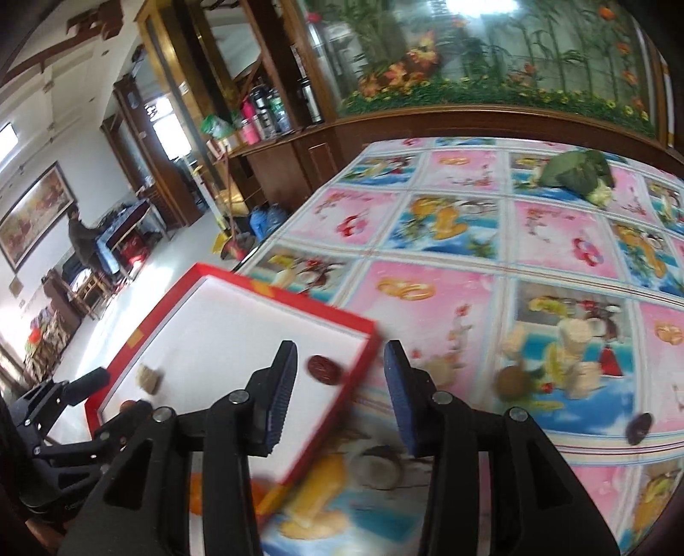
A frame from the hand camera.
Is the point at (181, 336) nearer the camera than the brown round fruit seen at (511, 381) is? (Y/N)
N

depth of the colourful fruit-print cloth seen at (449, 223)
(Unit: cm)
27.9 centimeters

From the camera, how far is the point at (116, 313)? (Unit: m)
2.151 meters

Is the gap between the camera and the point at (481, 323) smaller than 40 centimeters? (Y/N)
Y

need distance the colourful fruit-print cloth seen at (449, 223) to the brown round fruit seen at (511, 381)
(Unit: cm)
20.0 centimeters

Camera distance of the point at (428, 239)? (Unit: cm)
26.9 centimeters

